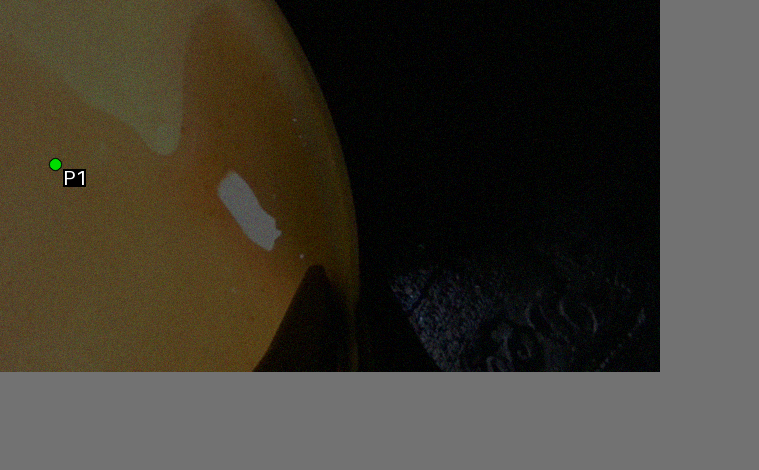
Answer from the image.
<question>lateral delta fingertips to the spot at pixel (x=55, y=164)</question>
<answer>6.0 centimetres to the left</answer>
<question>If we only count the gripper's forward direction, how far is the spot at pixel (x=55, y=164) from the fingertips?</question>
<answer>1.5 centimetres</answer>
